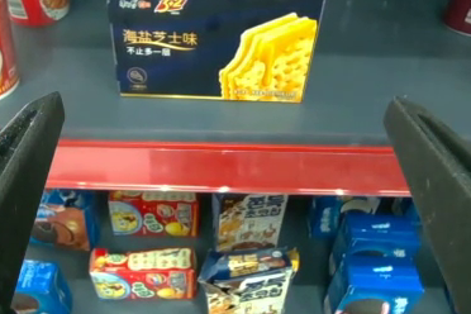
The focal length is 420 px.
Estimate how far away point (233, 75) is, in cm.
33.0
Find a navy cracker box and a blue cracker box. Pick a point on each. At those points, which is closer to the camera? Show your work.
Navy cracker box: at (214, 24), depth ~ 30.1 cm
Blue cracker box: at (375, 290), depth ~ 52.2 cm
Compare the depths: 30.1 < 52.2
Answer: navy cracker box
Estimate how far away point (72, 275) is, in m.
0.647
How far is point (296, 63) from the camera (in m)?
0.321
